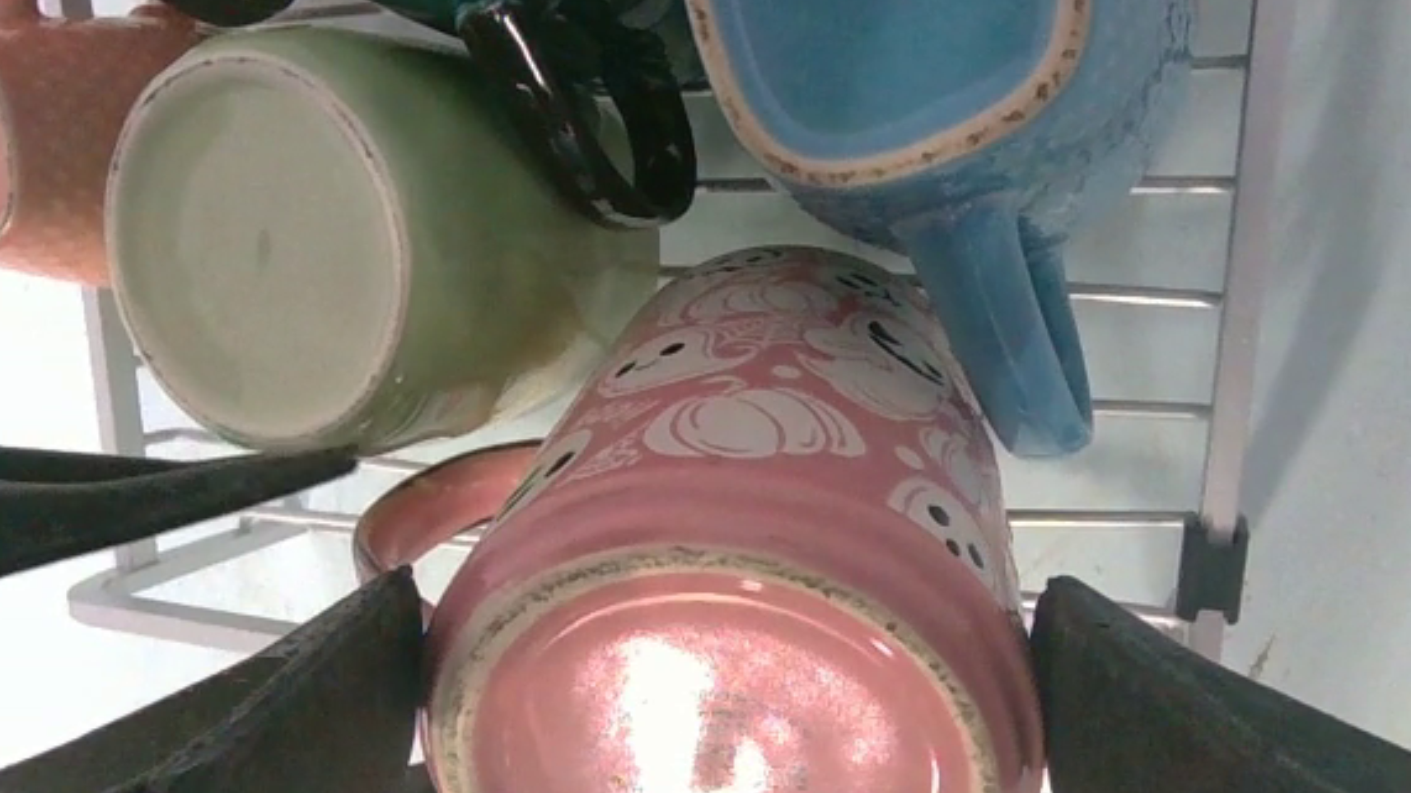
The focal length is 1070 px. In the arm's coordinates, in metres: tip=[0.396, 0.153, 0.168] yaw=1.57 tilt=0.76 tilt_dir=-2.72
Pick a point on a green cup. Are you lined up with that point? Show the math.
Green cup: at (374, 295)
Where the gripper would land if lowered straight down: (731, 590)
Offset right in the image: about -0.077 m
Offset up in the image: about 0.038 m
Image right, in the arm's axes = (cos(yaw), sin(yaw)) = (cos(1.57), sin(1.57)) = (0.001, 1.000)
Image up, in the arm's axes = (-sin(yaw), cos(yaw)) = (-1.000, 0.001)
Move = offset right * image right + offset up * image up = -0.077 * (0.001, 1.000) + 0.038 * (-1.000, 0.001) = (-0.038, -0.077) m
Goal = tip + move = (0.396, 0.153) + (-0.038, -0.077) = (0.358, 0.076) m
Distance to move = sqrt((-0.038)^2 + (-0.077)^2) = 0.086 m
Lined up (within 0.02 m)? 0.086 >= 0.02, so no
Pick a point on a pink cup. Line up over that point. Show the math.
Pink cup: at (730, 730)
Where the gripper would land if lowered straight down: (731, 590)
Offset right in the image: about 0.010 m
Offset up in the image: about -0.008 m
Image right, in the arm's axes = (cos(yaw), sin(yaw)) = (cos(1.57), sin(1.57)) = (0.001, 1.000)
Image up, in the arm's axes = (-sin(yaw), cos(yaw)) = (-1.000, 0.001)
Move = offset right * image right + offset up * image up = 0.010 * (0.001, 1.000) + (-0.008) * (-1.000, 0.001) = (0.008, 0.010) m
Goal = tip + move = (0.396, 0.153) + (0.008, 0.010) = (0.404, 0.163) m
Distance to move = sqrt(0.008^2 + 0.010^2) = 0.013 m
Lined up to begin with (within 0.02 m)? 0.013 < 0.02, so yes
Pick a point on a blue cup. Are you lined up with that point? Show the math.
Blue cup: at (940, 18)
Where the gripper would land if lowered straight down: (731, 590)
Offset right in the image: about 0.025 m
Offset up in the image: about 0.075 m
Image right, in the arm's axes = (cos(yaw), sin(yaw)) = (cos(1.57), sin(1.57)) = (0.001, 1.000)
Image up, in the arm's axes = (-sin(yaw), cos(yaw)) = (-1.000, 0.001)
Move = offset right * image right + offset up * image up = 0.025 * (0.001, 1.000) + 0.075 * (-1.000, 0.001) = (-0.075, 0.025) m
Goal = tip + move = (0.396, 0.153) + (-0.075, 0.025) = (0.321, 0.178) m
Distance to move = sqrt((-0.075)^2 + 0.025^2) = 0.079 m
Lined up (within 0.02 m)? 0.079 >= 0.02, so no
